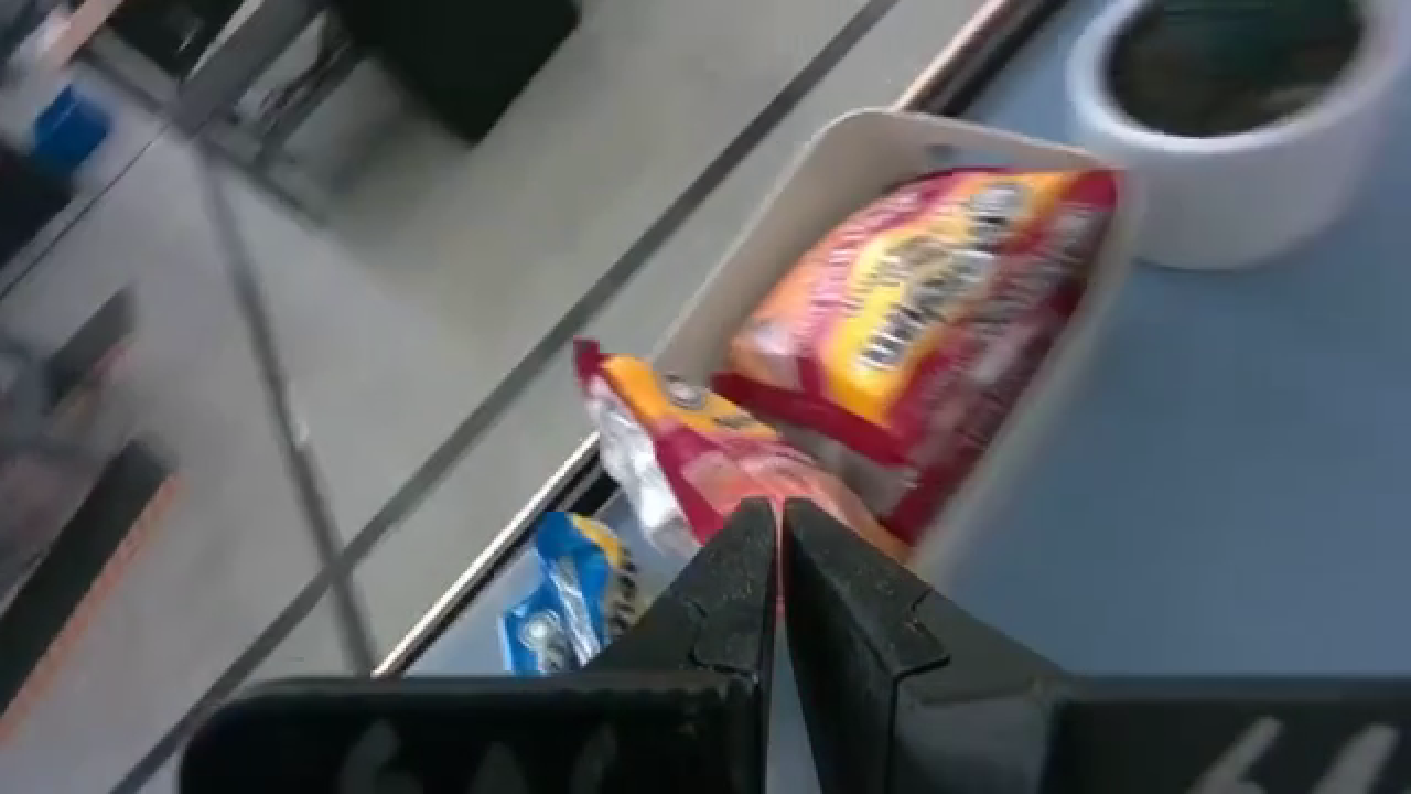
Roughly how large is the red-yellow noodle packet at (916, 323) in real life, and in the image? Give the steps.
Physical size ≈ 12.1 cm
Opposite edges: (825, 438), (1037, 173)
Size in the image = sqrt((1037 - 825)^2 + (438 - 173)^2) = 339 px
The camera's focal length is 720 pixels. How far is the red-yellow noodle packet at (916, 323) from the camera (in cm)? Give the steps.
Depth = focal length * physical size / size in the image = 720 * 12.1 / 339 = 25.7 cm
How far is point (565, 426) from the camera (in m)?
1.56
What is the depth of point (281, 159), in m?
2.79
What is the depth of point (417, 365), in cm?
188.1
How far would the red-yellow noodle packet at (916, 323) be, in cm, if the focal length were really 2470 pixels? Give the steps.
Depth = focal length * physical size / size in the image = 2470 * 12.1 / 339 = 88.2 cm
